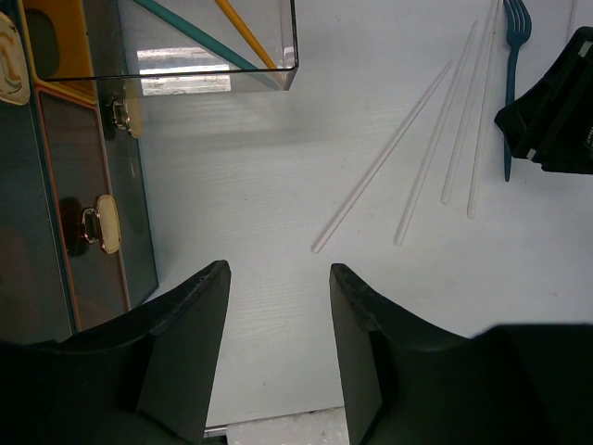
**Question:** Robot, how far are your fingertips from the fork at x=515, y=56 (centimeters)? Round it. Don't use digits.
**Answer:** Thirty-six centimetres

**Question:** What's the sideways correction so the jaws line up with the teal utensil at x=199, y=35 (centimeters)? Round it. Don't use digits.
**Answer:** Six centimetres left

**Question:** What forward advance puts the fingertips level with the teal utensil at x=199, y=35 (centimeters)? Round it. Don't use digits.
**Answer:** Eighteen centimetres

